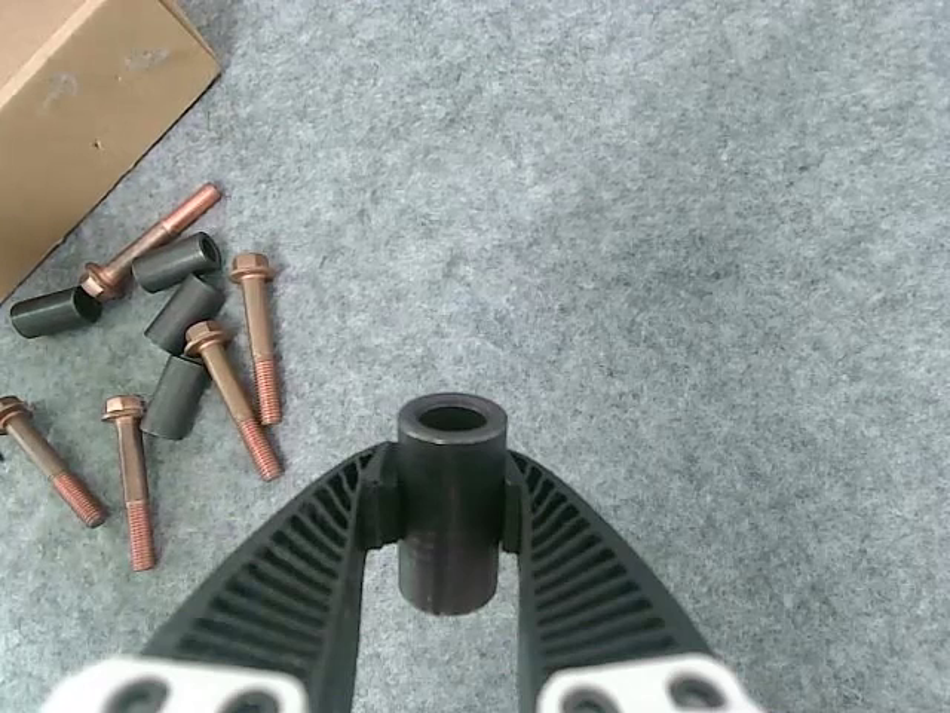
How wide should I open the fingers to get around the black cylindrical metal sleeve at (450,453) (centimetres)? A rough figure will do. Roughly 2 centimetres
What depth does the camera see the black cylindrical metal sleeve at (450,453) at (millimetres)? Roughly 118 millimetres
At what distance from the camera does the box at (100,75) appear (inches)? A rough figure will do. Roughly 11 inches
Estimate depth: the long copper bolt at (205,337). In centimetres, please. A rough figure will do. Roughly 29 centimetres
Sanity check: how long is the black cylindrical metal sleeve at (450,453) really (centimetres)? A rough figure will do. Roughly 4 centimetres
